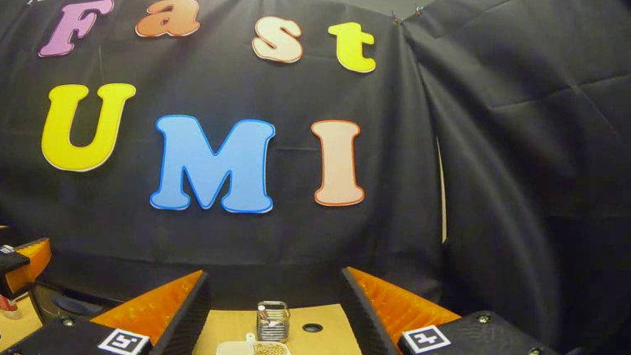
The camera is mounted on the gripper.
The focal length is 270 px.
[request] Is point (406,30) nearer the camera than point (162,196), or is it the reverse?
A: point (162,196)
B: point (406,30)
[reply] A
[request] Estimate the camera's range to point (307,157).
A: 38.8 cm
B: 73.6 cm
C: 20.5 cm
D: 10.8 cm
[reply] B
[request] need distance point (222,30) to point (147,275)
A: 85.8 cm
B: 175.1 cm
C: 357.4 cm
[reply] A
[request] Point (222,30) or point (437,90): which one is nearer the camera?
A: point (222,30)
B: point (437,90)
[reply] A
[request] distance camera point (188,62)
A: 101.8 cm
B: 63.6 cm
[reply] B
